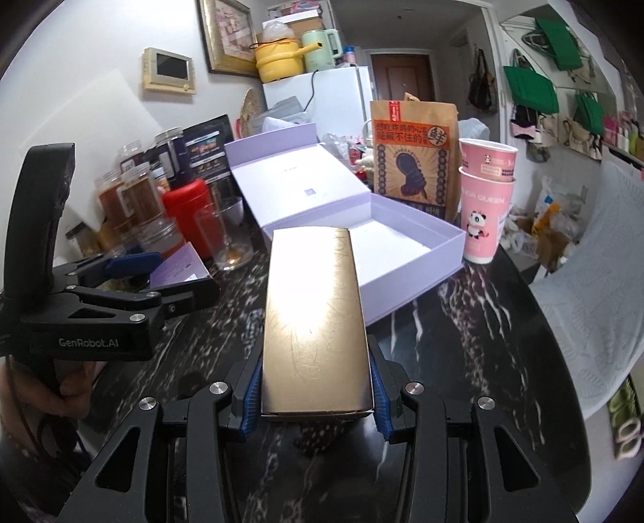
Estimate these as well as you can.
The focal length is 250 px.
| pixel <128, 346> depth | 8 centimetres |
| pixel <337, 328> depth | 11 centimetres |
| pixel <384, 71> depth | 268 centimetres |
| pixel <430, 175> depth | 36 centimetres |
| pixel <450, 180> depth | 34 centimetres |
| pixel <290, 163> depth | 49 centimetres |
